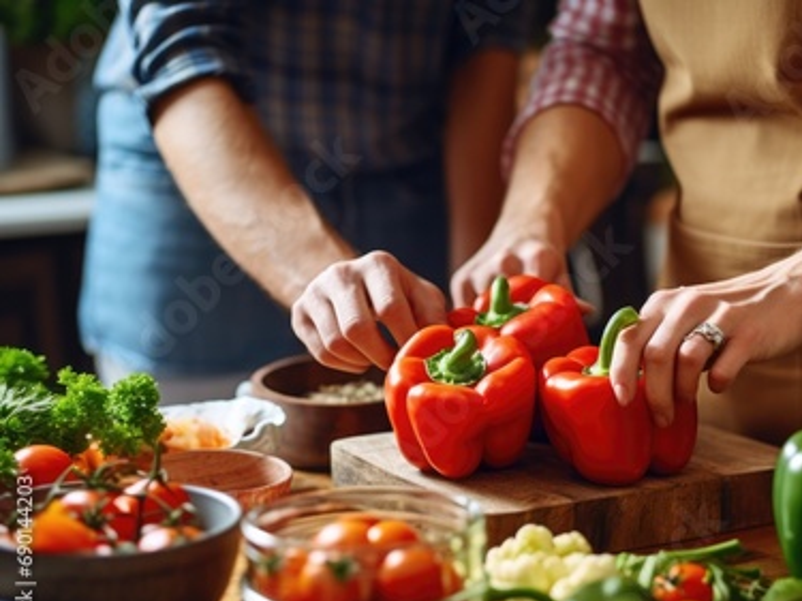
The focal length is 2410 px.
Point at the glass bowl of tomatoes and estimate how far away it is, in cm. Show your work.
Location: (364, 582)
Endpoints: (242, 584), (484, 578)
Apparent span = sqrt((484 - 242)^2 + (584 - 578)^2) = 242 px
Physical span ≈ 12.5 cm
Depth = focal length * physical span / apparent span = 2410 * 12.5 / 242 = 124.5 cm
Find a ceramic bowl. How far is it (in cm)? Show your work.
Location: (315, 409)
Endpoints: (249, 388), (390, 428)
Apparent span = sqrt((390 - 249)^2 + (428 - 388)^2) = 147 px
Physical span ≈ 10.7 cm
Depth = focal length * physical span / apparent span = 2410 * 10.7 / 147 = 175.4 cm
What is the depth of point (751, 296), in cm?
162.5
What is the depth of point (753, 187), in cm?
187.8
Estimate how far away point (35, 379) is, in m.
1.607
